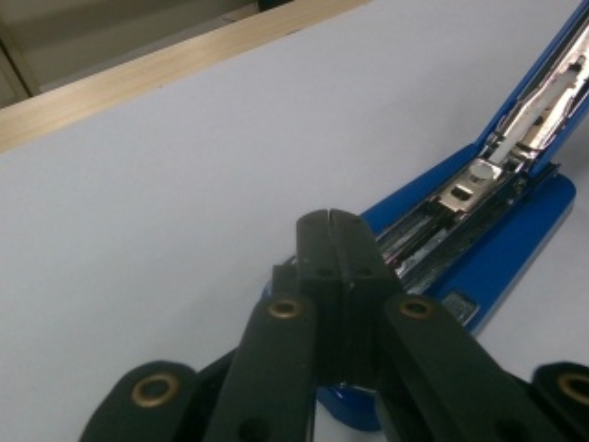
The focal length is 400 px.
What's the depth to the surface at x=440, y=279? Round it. 5 inches.
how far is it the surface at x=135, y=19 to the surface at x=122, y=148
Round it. 50 inches.
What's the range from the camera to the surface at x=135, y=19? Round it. 49 inches.
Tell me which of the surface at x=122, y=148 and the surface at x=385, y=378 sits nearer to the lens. The surface at x=385, y=378.
